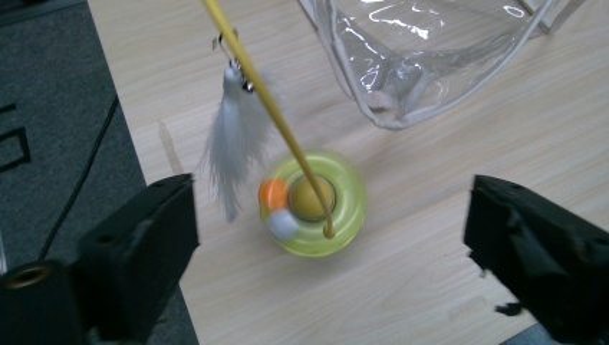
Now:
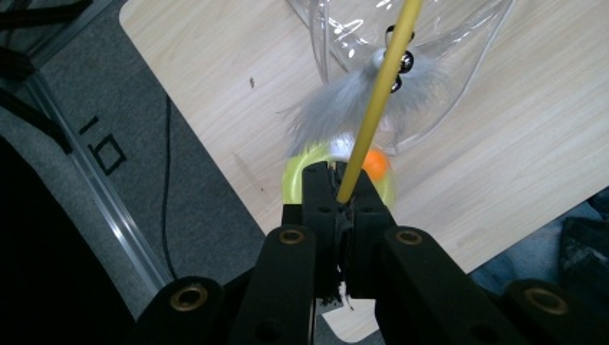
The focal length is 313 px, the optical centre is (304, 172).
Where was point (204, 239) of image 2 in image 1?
hidden
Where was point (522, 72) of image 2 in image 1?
[534, 112]
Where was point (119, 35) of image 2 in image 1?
[84, 32]
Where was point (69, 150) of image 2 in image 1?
out of view
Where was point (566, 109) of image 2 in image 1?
[582, 164]
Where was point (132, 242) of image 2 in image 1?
out of view
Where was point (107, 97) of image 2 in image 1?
[39, 87]
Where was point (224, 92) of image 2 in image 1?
[175, 45]
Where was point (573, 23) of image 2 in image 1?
[585, 78]
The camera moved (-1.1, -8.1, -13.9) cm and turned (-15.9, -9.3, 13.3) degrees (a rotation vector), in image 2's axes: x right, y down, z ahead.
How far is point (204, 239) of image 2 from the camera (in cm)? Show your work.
Same point in image 1: hidden, so can't triangulate
Estimated depth ≈ 113.3 cm
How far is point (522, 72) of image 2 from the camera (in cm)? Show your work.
Same point in image 1: (534, 112)
Lens distortion: small
Without the rotation = (534, 112) rotated by (15.9, 9.3, -13.3) degrees = (627, -82)
Parallax in y = -82 - 72 = -154 px
Pixels from centre = -82 - 172 = -254 px
Depth = (focal length · move down - pixels from centre · move ahead) / parallax = (313 · (-8.1) - (-254) · (-13.9)) / (-154) = (-2535.3 - 3530.6) / (-154) = -6065.9 / (-154) = 39.4 cm
